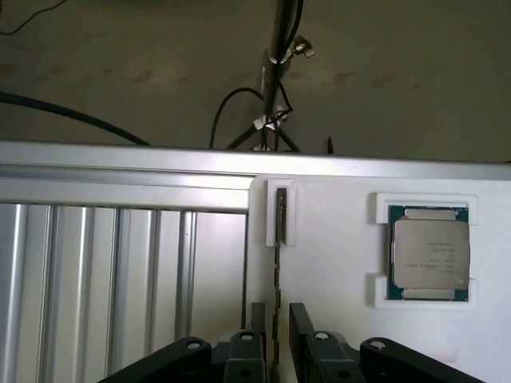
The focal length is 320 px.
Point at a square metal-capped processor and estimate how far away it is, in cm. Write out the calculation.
Pixel: (429, 237)
Edges: (428, 299), (429, 207)
Size in pixels = √((429 − 428)² + (299 − 207)²) = 92 px
Actual size ≈ 5.1 cm
Depth = focal length × actual size / size in pixels = 320 × 5.1 / 92 = 17.7 cm
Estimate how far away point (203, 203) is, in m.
0.191
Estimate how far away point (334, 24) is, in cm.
109.6
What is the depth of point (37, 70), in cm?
105.4
